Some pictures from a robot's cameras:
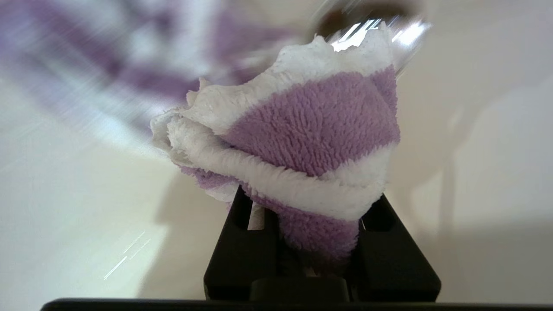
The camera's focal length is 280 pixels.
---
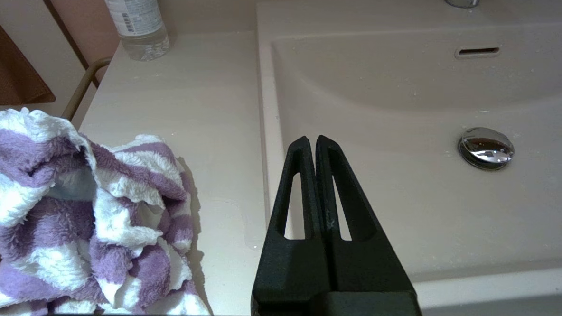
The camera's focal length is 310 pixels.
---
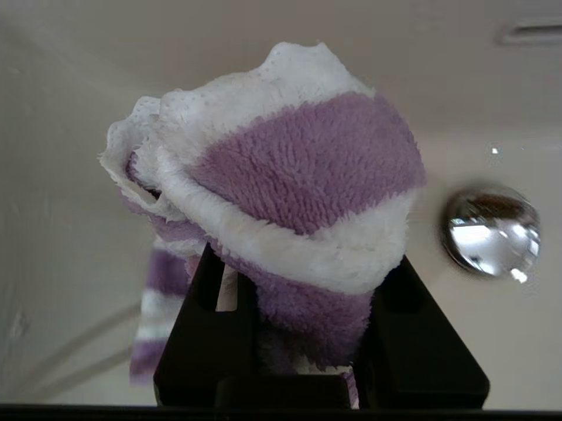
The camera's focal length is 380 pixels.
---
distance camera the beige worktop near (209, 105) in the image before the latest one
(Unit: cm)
The depth is 42.4 cm.
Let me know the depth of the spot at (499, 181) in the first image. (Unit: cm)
About 22.1 cm from the camera.
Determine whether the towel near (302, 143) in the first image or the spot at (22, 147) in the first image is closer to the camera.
Looks like the towel near (302, 143) in the first image.
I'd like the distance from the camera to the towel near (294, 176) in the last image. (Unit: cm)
8.1 cm, roughly.
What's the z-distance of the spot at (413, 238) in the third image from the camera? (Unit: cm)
Estimated at 29.2 cm.
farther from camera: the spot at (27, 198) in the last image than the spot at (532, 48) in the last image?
Nope
